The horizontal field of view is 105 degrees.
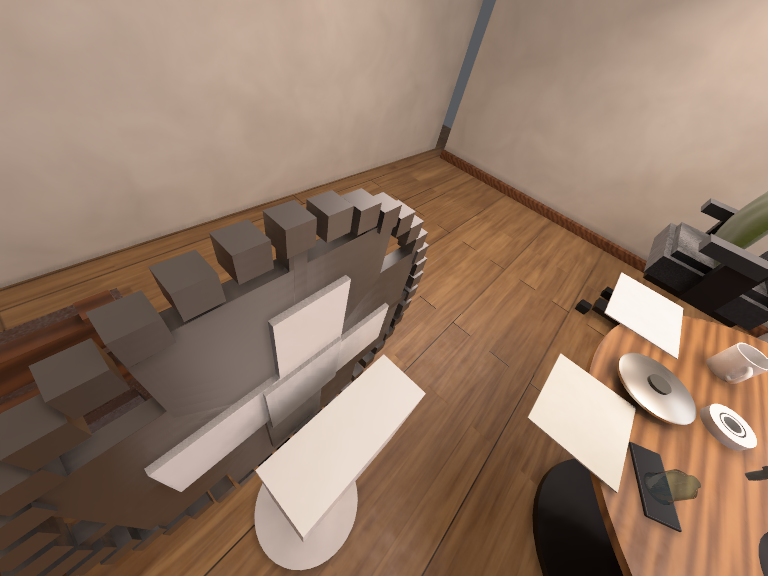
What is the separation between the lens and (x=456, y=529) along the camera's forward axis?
1.110m

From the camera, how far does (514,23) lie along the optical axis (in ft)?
8.052

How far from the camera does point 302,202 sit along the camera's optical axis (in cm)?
227.7

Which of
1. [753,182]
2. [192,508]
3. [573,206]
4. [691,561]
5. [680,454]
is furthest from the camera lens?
[573,206]

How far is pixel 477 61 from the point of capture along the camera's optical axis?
2.756 m

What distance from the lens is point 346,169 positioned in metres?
2.610

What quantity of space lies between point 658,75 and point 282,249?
10.212 ft

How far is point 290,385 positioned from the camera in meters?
0.316

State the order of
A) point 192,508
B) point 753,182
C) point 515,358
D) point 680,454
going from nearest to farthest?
1. point 192,508
2. point 680,454
3. point 515,358
4. point 753,182

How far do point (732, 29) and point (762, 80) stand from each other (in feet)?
1.189

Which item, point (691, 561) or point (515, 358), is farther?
point (515, 358)

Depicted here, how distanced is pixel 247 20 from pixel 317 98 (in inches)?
22.89

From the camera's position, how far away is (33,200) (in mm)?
1271

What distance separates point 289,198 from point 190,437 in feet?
7.414

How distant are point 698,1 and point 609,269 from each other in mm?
1766

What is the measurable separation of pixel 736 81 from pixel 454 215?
6.232ft

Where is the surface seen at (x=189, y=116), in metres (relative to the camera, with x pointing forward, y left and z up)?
(1.504, 0.995, 0.877)

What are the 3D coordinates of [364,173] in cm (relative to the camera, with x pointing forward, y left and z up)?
(277.5, 18.4, 108.1)

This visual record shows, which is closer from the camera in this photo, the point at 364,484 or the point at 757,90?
the point at 364,484

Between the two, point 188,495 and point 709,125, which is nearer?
point 188,495

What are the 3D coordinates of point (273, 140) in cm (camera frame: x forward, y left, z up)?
(192.6, 72.4, 96.6)

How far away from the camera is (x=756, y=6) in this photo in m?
1.708

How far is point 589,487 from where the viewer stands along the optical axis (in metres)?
1.256
